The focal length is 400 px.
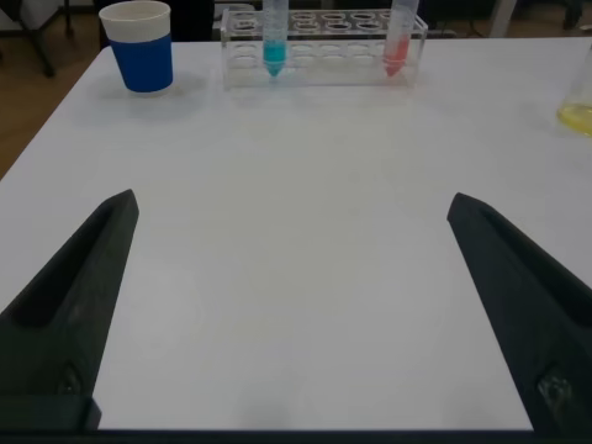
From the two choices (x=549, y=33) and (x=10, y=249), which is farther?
(x=549, y=33)

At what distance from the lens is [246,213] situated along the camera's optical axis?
32.9 centimetres

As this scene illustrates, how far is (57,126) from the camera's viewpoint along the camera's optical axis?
1.354ft

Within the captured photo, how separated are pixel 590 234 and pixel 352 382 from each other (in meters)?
0.238

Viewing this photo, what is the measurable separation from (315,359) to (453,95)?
0.392 metres

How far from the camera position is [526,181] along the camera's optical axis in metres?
0.380

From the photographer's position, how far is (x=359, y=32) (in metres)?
0.535

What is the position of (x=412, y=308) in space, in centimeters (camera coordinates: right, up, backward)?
(7.7, -5.8, -27.2)

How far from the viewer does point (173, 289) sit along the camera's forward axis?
0.888ft

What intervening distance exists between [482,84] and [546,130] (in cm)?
11.2

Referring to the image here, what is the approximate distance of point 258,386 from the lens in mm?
228

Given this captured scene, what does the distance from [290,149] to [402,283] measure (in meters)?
0.179

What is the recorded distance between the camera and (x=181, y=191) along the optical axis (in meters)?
0.344

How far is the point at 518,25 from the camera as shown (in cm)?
295.6

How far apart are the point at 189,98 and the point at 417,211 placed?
0.974ft

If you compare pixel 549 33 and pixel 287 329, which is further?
pixel 549 33

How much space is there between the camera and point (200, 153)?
1.273ft

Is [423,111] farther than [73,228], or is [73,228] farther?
[423,111]

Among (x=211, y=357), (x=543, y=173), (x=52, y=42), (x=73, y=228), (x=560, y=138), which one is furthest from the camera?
(x=52, y=42)

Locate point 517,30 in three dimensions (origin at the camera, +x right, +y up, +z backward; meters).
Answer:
(1.533, 1.337, -2.889)

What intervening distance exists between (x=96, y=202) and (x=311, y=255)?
19.0 cm

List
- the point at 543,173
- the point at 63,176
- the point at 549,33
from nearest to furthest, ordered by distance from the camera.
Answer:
the point at 63,176, the point at 543,173, the point at 549,33

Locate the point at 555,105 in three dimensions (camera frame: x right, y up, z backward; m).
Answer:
(0.303, 0.137, -0.491)
